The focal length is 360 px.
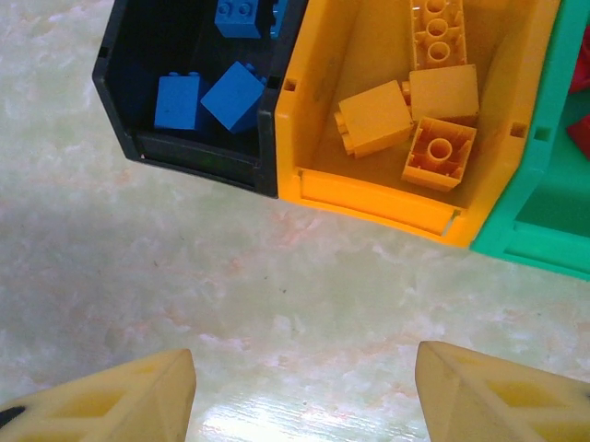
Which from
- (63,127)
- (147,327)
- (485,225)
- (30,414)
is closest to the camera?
(30,414)

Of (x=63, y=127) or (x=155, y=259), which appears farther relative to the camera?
(x=63, y=127)

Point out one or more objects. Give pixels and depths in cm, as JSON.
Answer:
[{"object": "black bin", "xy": [197, 157], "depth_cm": 24.0}, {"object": "orange bin", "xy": [369, 197], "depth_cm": 21.3}, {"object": "green bin", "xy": [544, 249], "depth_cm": 19.3}]

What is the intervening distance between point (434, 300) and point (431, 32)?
7.07 inches

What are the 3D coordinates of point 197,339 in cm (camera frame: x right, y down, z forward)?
(-7.6, 9.0, 27.3)

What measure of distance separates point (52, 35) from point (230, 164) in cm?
24.2

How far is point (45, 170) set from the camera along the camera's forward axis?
314mm

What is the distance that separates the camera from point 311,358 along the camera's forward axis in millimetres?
254

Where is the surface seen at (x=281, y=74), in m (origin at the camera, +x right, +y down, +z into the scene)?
(-0.009, -0.079, 0.191)

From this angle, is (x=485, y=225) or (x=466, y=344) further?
(x=466, y=344)

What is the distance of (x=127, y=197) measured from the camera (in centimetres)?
29.5

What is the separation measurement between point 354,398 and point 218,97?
0.748 feet

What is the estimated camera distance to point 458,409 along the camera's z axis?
0.229ft

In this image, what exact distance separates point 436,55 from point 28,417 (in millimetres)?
263

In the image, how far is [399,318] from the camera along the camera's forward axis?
0.244 meters

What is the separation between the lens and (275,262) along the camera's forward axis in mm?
265

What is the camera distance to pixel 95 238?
0.977 feet

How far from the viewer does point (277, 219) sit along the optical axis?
0.876ft
